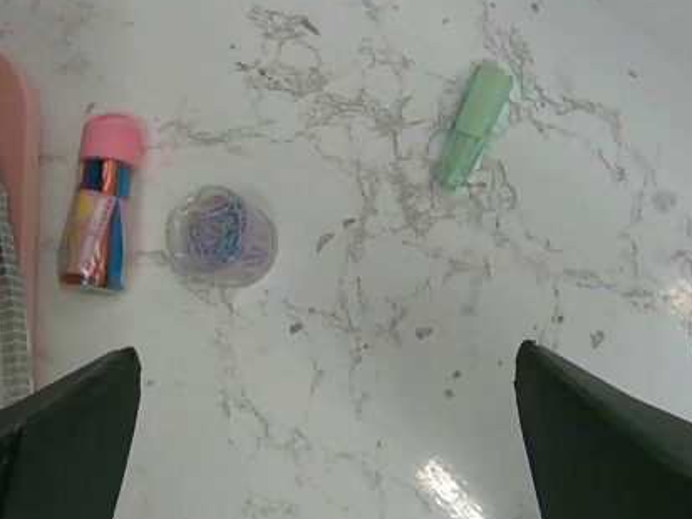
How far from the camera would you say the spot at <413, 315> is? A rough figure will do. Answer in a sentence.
Relative to the camera, the spot at <413, 315> sits at a depth of 42 cm.

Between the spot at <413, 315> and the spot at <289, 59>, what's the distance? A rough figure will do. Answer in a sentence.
The distance from the spot at <413, 315> to the spot at <289, 59> is 21 cm.

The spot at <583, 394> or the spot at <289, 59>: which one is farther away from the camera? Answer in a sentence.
Of the spot at <583, 394> and the spot at <289, 59>, the more distant from the viewpoint is the spot at <289, 59>.

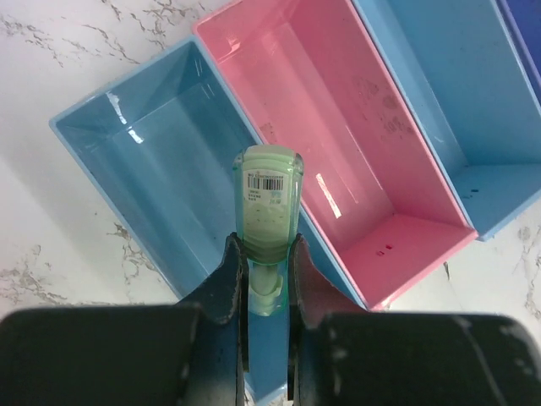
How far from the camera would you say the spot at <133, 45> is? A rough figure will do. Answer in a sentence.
Relative to the camera, the spot at <133, 45> sits at a depth of 21 cm.

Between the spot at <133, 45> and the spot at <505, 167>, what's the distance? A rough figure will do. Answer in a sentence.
The distance from the spot at <133, 45> to the spot at <505, 167> is 26 cm.

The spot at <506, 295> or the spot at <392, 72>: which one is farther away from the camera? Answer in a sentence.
Of the spot at <506, 295> and the spot at <392, 72>, the more distant from the viewpoint is the spot at <506, 295>.

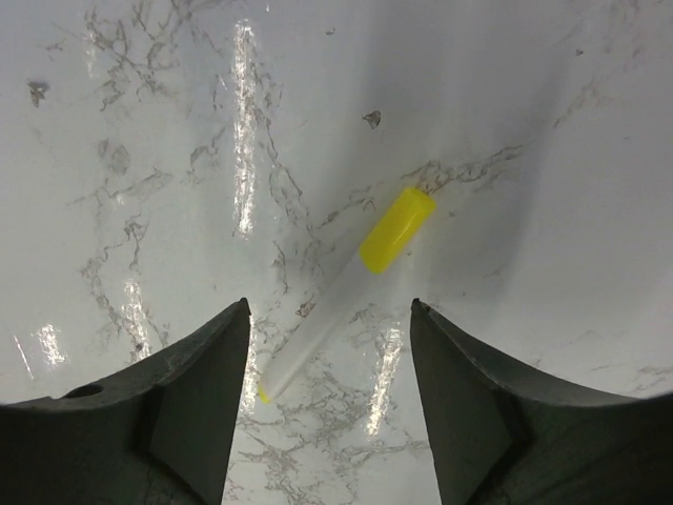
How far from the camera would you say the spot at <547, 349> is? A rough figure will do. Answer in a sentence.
Relative to the camera, the spot at <547, 349> sits at a depth of 16 cm.

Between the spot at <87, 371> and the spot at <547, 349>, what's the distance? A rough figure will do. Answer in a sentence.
The distance from the spot at <87, 371> to the spot at <547, 349> is 23 cm.

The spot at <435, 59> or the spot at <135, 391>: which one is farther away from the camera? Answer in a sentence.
Of the spot at <435, 59> and the spot at <135, 391>, the more distant from the viewpoint is the spot at <435, 59>.

